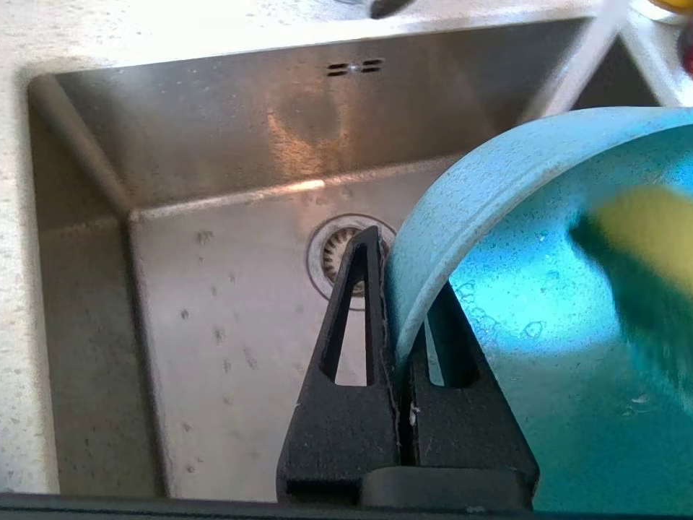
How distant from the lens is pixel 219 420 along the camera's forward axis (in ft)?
1.50

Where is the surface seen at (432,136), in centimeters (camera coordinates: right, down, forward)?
(9.8, -14.1, 53.9)

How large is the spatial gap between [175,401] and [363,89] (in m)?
0.35

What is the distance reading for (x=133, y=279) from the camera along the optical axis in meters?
0.48

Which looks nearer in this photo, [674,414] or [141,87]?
[674,414]

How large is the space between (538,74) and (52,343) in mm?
496

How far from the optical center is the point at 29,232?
276 millimetres

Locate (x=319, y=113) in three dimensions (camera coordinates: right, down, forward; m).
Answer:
(-0.026, -0.140, 0.451)

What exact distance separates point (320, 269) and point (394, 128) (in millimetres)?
172

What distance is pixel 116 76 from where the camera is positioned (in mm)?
345

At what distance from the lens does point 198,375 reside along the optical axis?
46.9 centimetres

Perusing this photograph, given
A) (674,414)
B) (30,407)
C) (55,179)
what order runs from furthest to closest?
(55,179) → (30,407) → (674,414)

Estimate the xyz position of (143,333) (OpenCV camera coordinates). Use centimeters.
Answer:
(-20.6, 7.4, 46.9)

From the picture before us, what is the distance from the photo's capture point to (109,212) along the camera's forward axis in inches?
17.80

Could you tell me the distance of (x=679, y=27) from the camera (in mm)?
424

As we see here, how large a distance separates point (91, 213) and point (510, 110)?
0.45 meters

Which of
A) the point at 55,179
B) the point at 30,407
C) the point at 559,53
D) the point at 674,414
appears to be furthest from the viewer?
the point at 559,53

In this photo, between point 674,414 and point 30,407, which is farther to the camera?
point 30,407

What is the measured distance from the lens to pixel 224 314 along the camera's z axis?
49.2cm

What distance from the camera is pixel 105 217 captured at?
43.9cm

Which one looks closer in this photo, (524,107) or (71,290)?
(71,290)

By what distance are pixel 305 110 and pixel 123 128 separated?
160 mm

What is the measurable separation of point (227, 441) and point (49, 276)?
0.25 metres
